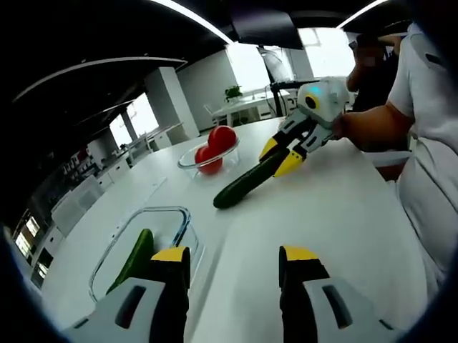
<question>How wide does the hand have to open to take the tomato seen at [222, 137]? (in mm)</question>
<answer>65 millimeters</answer>
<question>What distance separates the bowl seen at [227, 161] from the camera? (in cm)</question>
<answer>41.8 centimeters</answer>
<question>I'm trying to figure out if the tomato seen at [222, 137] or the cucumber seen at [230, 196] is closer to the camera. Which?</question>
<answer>the cucumber</answer>
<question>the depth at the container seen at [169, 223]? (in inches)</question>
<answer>10.6 inches</answer>
